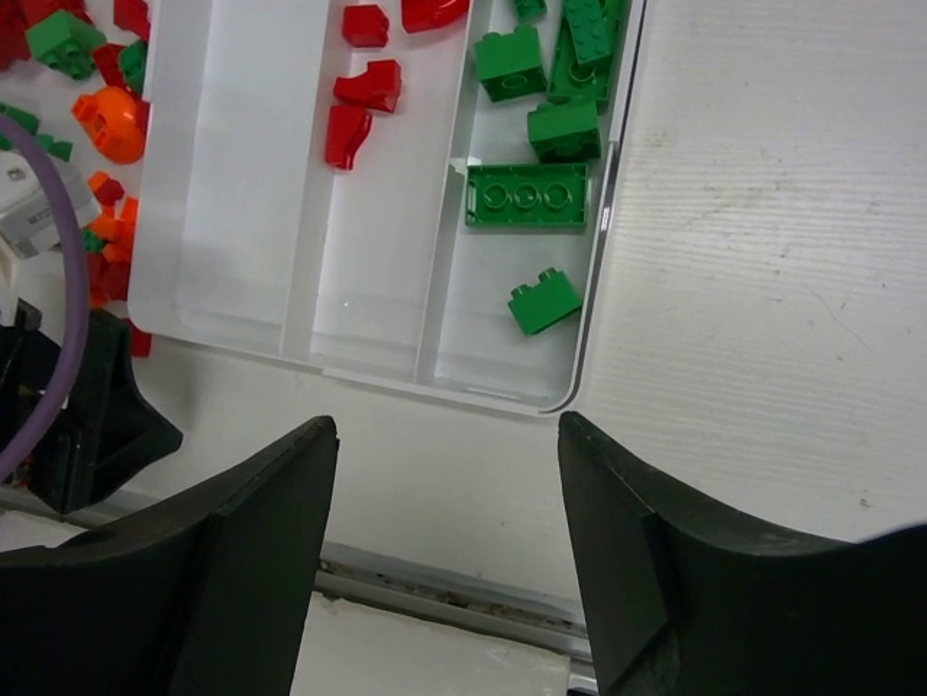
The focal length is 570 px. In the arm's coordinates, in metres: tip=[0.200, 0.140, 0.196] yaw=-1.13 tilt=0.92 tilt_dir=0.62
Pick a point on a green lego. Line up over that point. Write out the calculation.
Green lego: at (542, 305)
Spot straight below the gripper: (529, 396)
Error right in the picture ~ 0.011 m
Error up in the picture ~ 0.046 m
Picture right, in the arm's axes = (cos(yaw), sin(yaw)) = (cos(-1.13), sin(-1.13)) = (0.427, -0.904)
Picture up, in the arm's axes = (-sin(yaw), cos(yaw)) = (0.904, 0.427)
Move = error right * picture right + error up * picture up = 0.011 * (0.427, -0.904) + 0.046 * (0.904, 0.427) = (0.046, 0.010) m
Target = tip + move = (0.200, 0.140) + (0.046, 0.010) = (0.246, 0.150) m
Length of the move = sqrt(0.046**2 + 0.010**2) = 0.047 m
Lined up before moving (within 0.02 m)? 0.047 >= 0.02, so no
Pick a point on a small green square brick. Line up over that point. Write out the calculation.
Small green square brick: at (561, 129)
Spot straight below the gripper: (529, 396)
Error right in the picture ~ 0.023 m
Error up in the picture ~ 0.123 m
Picture right, in the arm's axes = (cos(yaw), sin(yaw)) = (cos(-1.13), sin(-1.13)) = (0.427, -0.904)
Picture up, in the arm's axes = (-sin(yaw), cos(yaw)) = (0.904, 0.427)
Move = error right * picture right + error up * picture up = 0.023 * (0.427, -0.904) + 0.123 * (0.904, 0.427) = (0.121, 0.032) m
Target = tip + move = (0.200, 0.140) + (0.121, 0.032) = (0.321, 0.172) m
Length of the move = sqrt(0.121**2 + 0.032**2) = 0.125 m
Lined up before moving (within 0.02 m)? 0.125 >= 0.02, so no
